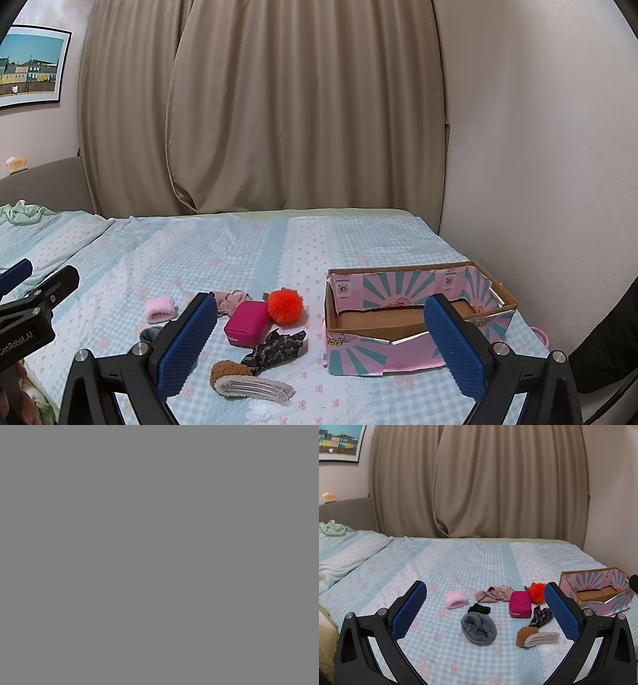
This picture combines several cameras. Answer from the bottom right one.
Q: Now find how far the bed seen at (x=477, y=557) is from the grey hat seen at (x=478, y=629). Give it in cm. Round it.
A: 51 centimeters
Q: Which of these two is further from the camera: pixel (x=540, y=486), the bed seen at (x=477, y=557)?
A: pixel (x=540, y=486)
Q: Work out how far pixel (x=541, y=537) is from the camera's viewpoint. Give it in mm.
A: 1155 millimeters
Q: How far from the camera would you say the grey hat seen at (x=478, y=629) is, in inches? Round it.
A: 12 inches
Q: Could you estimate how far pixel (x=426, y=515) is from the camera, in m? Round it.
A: 1.11 meters
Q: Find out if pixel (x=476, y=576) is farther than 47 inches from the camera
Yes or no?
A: no
